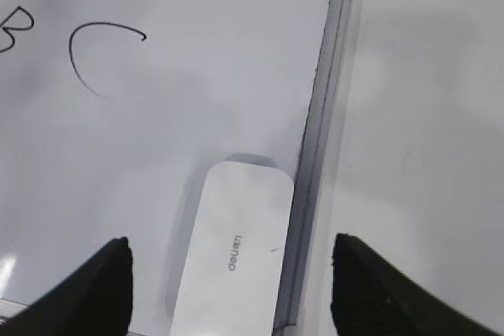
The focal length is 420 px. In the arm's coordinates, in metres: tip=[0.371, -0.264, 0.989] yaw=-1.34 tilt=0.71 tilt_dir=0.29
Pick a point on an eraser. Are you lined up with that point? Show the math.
Eraser: pixel (232, 272)
Going straight down, the gripper lands at: (237, 280)
Error right in the image: about -0.003 m
Error up in the image: about 0.005 m
Image right, in the arm's axes = (cos(yaw), sin(yaw)) = (cos(-1.34), sin(-1.34)) = (0.229, -0.973)
Image up, in the arm's axes = (-sin(yaw), cos(yaw)) = (0.973, 0.229)
Move = error right * image right + error up * image up = -0.003 * (0.229, -0.973) + 0.005 * (0.973, 0.229) = (0.004, 0.004) m
Goal = tip + move = (0.371, -0.264) + (0.004, 0.004) = (0.375, -0.260) m
Length of the move = sqrt(0.004^2 + 0.004^2) = 0.006 m
Lined up (within 0.02 m)? 0.006 < 0.02, so yes
